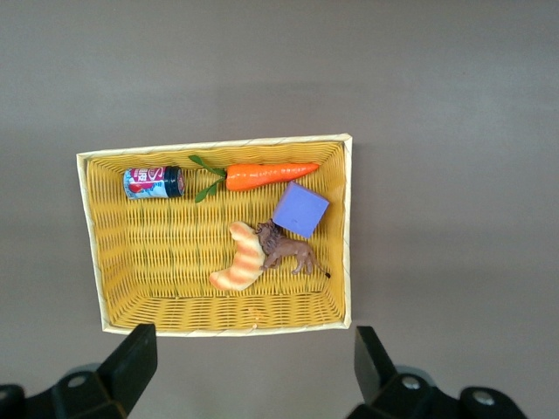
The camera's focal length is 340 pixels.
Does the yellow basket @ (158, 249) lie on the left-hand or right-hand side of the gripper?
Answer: left
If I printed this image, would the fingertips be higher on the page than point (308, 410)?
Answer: Yes
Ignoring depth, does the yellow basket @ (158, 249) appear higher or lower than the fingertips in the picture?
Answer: Higher
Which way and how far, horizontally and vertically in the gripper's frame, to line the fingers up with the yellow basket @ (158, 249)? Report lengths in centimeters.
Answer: left by 19.0 and down by 5.0
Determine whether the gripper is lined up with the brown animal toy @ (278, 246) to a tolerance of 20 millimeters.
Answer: No
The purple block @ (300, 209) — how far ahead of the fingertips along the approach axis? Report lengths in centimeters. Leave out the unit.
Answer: 32.3
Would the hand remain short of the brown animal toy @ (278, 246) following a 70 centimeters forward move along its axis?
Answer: No
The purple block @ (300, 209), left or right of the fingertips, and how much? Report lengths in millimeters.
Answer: right by 40
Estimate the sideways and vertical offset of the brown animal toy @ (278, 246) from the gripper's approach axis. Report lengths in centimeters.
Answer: right by 0.9 and down by 3.7
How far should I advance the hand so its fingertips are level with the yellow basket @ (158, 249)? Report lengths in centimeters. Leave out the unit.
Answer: 39.4
